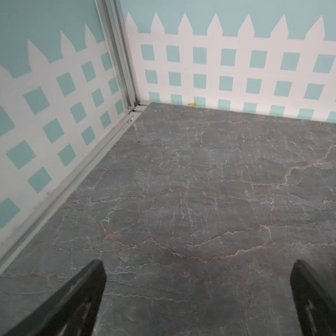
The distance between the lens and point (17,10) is 268 millimetres.
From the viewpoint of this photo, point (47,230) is 255 millimetres away.
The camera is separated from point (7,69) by 271 millimetres.
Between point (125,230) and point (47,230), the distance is 93 millimetres.
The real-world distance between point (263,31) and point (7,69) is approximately 393 millimetres.
